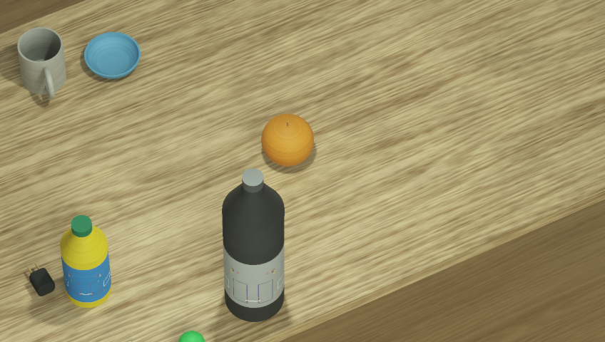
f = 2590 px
Camera distance of the bowl seen at <112, 55>? Roughly is fine.
Answer: around 408 centimeters
What's the camera depth reading for the mug seen at <42, 61>? Roughly is fine.
Answer: around 397 centimeters
Is the gap between the camera and point <113, 17> smaller than 240 centimeters? Yes or no?
Answer: no
